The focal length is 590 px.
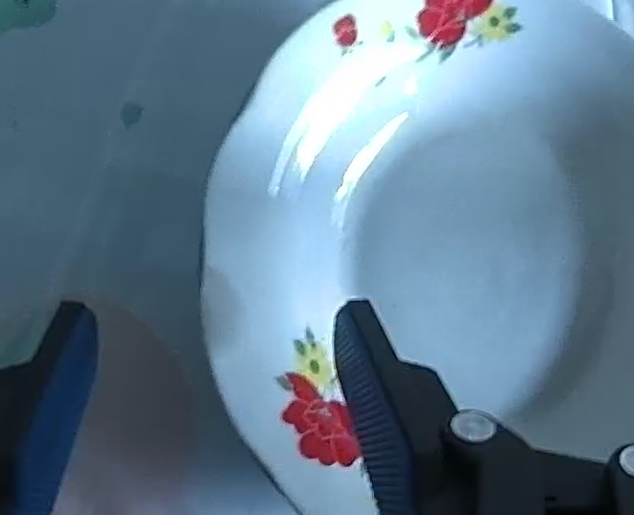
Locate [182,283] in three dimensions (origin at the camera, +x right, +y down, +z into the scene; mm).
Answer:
(-40, 8, 171)

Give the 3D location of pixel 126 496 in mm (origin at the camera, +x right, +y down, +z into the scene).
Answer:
(-54, 73, 159)

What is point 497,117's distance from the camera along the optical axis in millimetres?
184

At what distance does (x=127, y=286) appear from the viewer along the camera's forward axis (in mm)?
168

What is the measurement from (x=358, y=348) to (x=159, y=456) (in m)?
0.09

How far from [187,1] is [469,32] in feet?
0.32

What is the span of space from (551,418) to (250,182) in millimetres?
123

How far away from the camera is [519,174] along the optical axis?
188mm

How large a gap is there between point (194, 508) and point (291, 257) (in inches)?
3.22

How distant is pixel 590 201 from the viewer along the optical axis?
18.9cm

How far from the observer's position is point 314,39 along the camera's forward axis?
0.14 metres

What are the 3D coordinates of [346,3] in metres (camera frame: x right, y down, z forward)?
(0.010, -0.067, 0.147)

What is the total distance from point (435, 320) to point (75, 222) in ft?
0.37

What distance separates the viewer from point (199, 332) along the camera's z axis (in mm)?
170

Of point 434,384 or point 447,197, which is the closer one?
point 434,384

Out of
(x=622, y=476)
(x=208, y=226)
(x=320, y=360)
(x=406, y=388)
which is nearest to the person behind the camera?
(x=622, y=476)

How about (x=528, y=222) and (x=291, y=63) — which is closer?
(x=291, y=63)

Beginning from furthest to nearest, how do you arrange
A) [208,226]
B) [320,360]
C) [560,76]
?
[560,76], [320,360], [208,226]

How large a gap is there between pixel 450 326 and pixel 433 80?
0.247 feet

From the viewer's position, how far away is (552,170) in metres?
0.19

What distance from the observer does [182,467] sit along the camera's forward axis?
0.538ft

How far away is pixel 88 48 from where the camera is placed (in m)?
0.17

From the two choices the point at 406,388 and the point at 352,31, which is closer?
the point at 406,388
